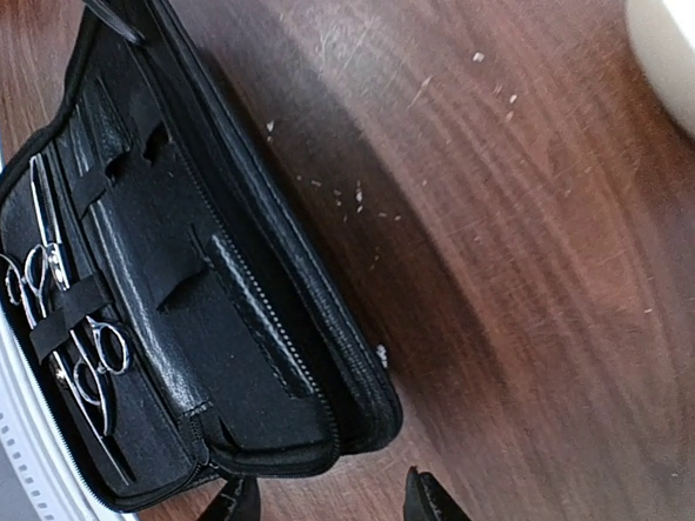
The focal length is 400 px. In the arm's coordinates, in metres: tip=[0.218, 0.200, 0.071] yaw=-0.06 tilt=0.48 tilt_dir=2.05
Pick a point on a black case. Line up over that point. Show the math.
Black case: pixel (254, 379)
Going straight down, the gripper lands at: (371, 414)
Offset right in the image: about -0.035 m
Offset up in the image: about 0.020 m
Image right, in the arm's axes = (cos(yaw), sin(yaw)) = (cos(-0.06), sin(-0.06)) = (0.998, -0.060)
Image up, in the arm's axes = (-sin(yaw), cos(yaw)) = (0.060, 0.998)
Move = offset right * image right + offset up * image up = -0.035 * (0.998, -0.060) + 0.020 * (0.060, 0.998) = (-0.034, 0.022) m
New position = tip + move = (0.218, 0.200) + (-0.034, 0.022) = (0.184, 0.222) m
Distance to move = sqrt((-0.034)^2 + 0.022^2) = 0.040 m
Lined up already (within 0.02 m)? 0.040 >= 0.02, so no
